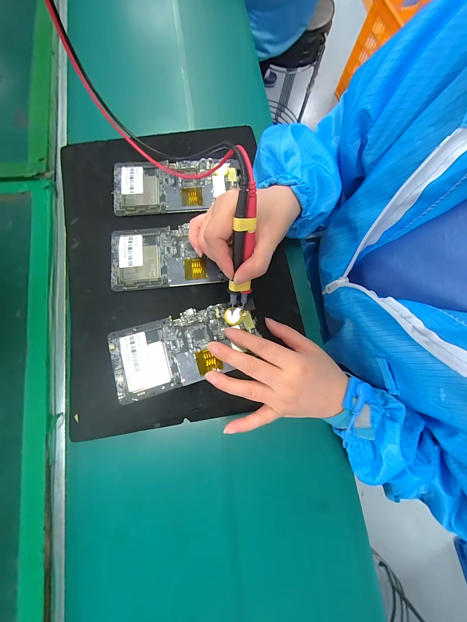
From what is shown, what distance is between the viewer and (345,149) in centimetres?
26.1

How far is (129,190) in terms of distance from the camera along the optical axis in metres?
0.282

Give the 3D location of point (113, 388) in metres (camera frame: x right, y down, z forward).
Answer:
(-0.117, 0.076, 0.233)

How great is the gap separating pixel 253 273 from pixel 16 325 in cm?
25.9

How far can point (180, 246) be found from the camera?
0.273 metres

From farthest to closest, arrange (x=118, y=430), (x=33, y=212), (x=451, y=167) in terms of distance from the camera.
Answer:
1. (x=33, y=212)
2. (x=118, y=430)
3. (x=451, y=167)

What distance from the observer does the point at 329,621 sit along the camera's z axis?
37.5cm

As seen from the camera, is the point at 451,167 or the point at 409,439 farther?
the point at 409,439

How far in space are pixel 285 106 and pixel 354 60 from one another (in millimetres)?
369

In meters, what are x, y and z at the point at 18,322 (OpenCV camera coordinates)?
(-0.232, 0.012, 0.258)

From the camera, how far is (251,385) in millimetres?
232

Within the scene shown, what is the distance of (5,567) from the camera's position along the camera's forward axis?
0.212 metres

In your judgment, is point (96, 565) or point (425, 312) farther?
point (96, 565)

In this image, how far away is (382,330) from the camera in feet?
0.733

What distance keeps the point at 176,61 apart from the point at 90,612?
1.306 meters

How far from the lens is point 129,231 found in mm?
272

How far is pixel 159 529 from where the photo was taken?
1.542 ft

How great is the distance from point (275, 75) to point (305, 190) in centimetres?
110.3

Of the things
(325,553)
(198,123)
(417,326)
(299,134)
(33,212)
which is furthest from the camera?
(198,123)

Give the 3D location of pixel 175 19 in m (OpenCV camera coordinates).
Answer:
(-0.151, -0.751, 0.599)

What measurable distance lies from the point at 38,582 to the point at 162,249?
1.070ft

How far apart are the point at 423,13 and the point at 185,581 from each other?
77.9cm
